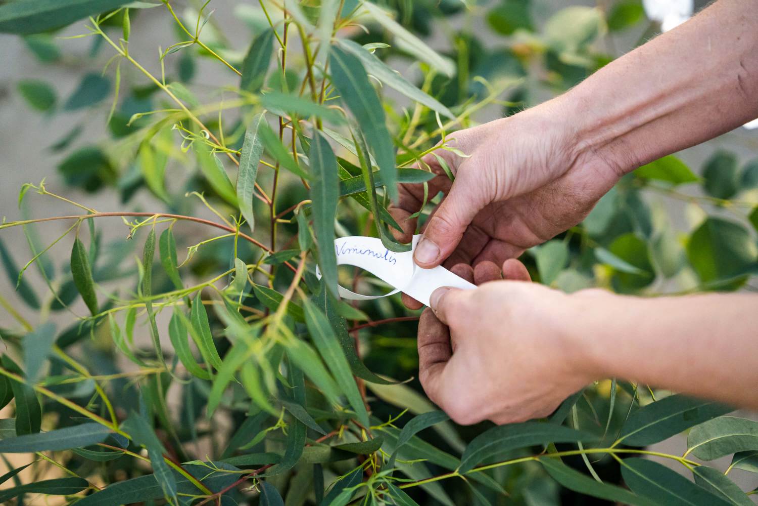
closer one (the sunlit leaf at (x=365, y=112), the plant tag at (x=392, y=269)) = The sunlit leaf.
distance between the sunlit leaf at (x=365, y=112) and the plant tag at (x=392, y=269) = 17.0 cm.
the point at (x=317, y=171) z distance from camera = 40.5 cm.
the point at (x=695, y=351) vs the point at (x=680, y=413) farther = The point at (x=680, y=413).
the point at (x=680, y=413) ↔ the point at (x=646, y=63) distance = 26.5 cm.
